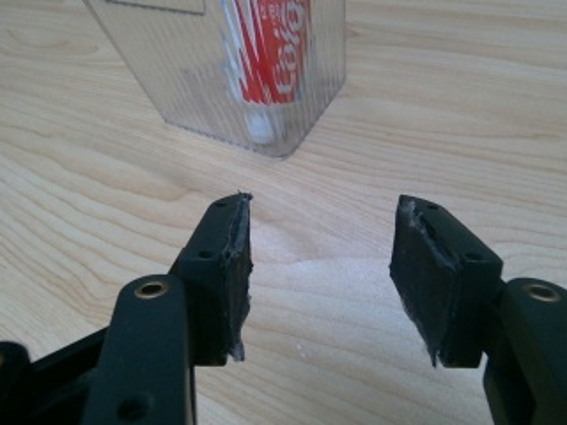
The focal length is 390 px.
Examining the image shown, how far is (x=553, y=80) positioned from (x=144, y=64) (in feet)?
0.738

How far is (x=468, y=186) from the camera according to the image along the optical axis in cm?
18.2

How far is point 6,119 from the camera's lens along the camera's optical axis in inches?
11.68

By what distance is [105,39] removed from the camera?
0.337m

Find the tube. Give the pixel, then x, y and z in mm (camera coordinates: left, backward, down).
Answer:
(271, 39), at (5, -161, -73)

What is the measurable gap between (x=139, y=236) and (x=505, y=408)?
183 mm

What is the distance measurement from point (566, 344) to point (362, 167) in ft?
0.500

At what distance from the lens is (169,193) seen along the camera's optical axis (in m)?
0.219

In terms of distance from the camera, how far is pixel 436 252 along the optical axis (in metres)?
0.080

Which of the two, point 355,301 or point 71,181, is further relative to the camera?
point 71,181

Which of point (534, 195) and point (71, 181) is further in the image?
point (71, 181)

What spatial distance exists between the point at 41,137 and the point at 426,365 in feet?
0.929

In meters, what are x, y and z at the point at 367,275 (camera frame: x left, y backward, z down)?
(-0.037, -0.168, 0.027)

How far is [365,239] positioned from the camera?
177 millimetres

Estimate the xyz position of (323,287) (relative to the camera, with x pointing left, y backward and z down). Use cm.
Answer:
(-1.8, -16.9, 3.3)

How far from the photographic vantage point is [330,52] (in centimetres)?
20.8

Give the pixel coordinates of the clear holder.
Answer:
[185, 80]

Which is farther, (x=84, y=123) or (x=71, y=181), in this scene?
(x=84, y=123)

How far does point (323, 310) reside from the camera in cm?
16.3
